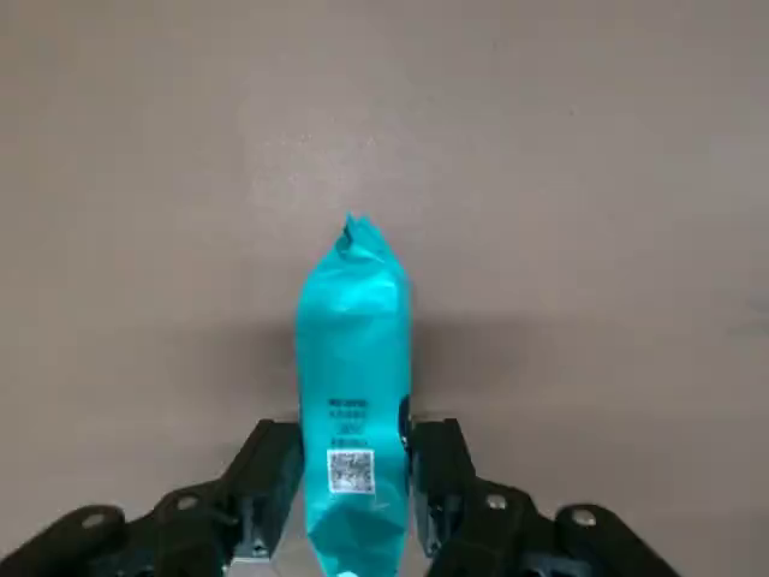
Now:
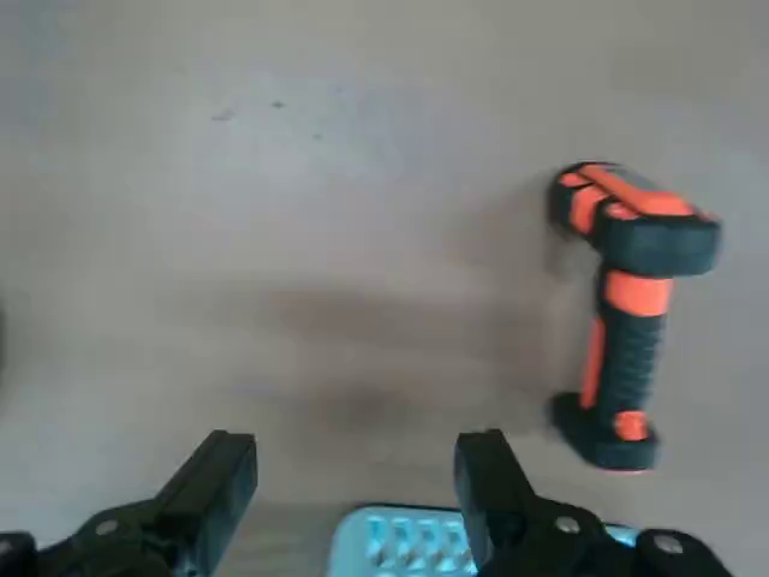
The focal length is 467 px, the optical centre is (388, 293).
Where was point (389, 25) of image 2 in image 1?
out of view
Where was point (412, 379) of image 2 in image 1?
out of view
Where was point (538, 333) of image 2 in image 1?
out of view
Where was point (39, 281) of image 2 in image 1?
[446, 216]
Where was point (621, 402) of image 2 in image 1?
out of view
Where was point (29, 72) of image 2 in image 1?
out of view
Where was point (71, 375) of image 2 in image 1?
[510, 357]
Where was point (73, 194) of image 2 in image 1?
[479, 65]
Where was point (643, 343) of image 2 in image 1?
out of view
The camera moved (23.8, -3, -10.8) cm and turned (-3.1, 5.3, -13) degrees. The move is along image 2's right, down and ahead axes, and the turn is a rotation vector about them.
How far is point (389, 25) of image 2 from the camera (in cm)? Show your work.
Match in image 1: out of view, so can't triangulate
Depth ≈ 29.7 cm
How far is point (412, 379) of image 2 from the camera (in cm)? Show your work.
Match in image 1: out of view, so can't triangulate
Depth ≈ 33.5 cm
